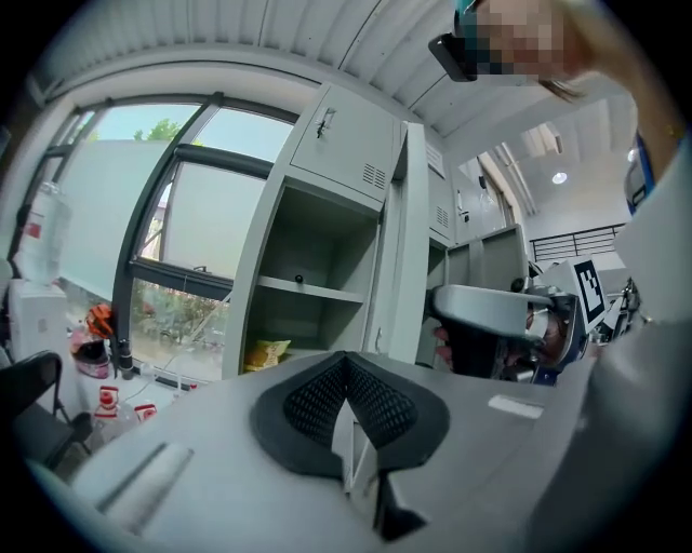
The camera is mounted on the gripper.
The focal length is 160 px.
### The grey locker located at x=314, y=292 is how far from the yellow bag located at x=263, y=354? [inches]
approx. 7.7 inches

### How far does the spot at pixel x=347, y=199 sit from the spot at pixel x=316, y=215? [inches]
approx. 5.7 inches

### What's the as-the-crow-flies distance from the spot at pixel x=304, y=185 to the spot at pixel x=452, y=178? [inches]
approx. 25.7 inches

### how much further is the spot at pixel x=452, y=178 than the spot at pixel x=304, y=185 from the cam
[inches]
approx. 10.0 inches

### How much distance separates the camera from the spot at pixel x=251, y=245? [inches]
approx. 10.6 inches

